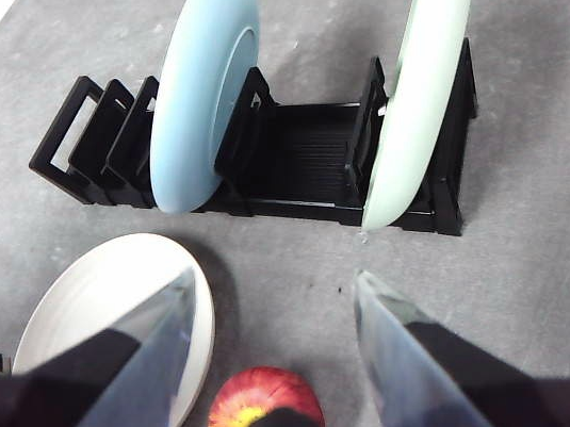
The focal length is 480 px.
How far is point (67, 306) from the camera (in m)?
0.46
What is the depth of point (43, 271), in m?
0.51
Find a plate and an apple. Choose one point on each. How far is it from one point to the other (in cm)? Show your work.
Plate: pixel (211, 54), depth ≈ 30.4 cm
Apple: pixel (259, 390), depth ≈ 29.0 cm
Difference across the image ≈ 20.9 cm
Depth difference = 30.4 - 29.0 = 1.4 cm
Straight-line distance = √(difference across the image² + depth difference²) = √(20.9² + 1.4²) = 20.9 cm
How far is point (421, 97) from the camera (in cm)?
22.6
